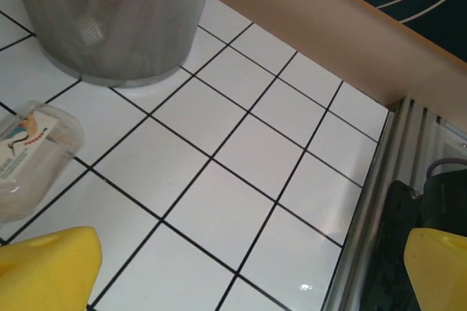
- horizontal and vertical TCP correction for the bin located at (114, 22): 0.144 m left, then 0.029 m up
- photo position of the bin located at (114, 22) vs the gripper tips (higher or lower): higher
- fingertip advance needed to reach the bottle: 0.185 m
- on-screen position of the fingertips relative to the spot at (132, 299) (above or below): above
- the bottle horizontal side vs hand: left
